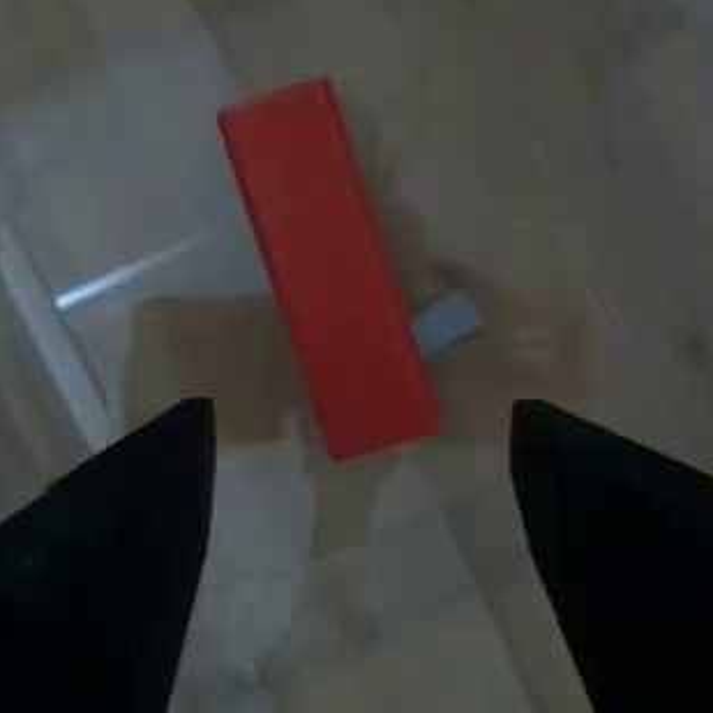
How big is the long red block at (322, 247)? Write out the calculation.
Physical span ≈ 7.3 cm
Endpoints: (271, 96), (390, 446)
Span in pixels = √((390 − 271)² + (446 − 96)²) = 370 px
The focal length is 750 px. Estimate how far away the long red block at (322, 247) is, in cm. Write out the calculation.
Depth = focal length × physical span / span in pixels = 750 × 7.3 / 370 = 14.8 cm
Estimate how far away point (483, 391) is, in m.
0.165
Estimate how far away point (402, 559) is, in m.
0.169
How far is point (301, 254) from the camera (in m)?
0.149
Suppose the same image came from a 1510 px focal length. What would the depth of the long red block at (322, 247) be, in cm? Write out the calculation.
Depth = focal length × physical span / span in pixels = 1510 × 7.3 / 370 = 29.8 cm
